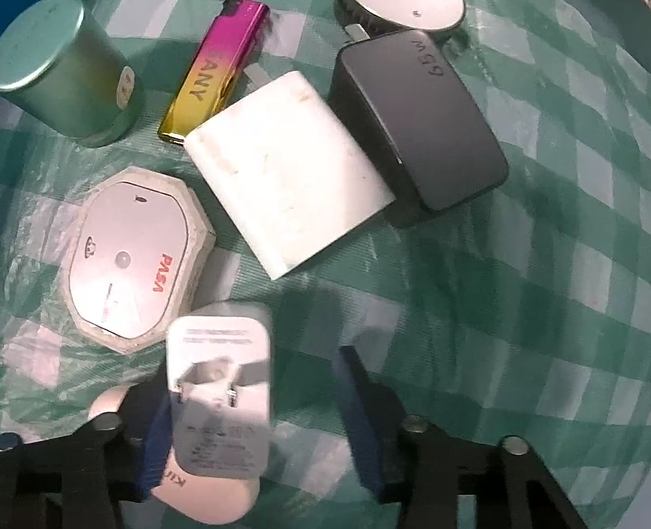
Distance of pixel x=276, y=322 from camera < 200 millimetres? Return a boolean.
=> true
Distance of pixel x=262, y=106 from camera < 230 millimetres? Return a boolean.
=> true
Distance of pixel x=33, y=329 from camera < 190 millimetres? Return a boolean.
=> true
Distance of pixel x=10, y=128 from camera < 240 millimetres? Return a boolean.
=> true
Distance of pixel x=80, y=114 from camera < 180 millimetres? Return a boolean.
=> true
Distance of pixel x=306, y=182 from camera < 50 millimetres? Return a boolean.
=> false
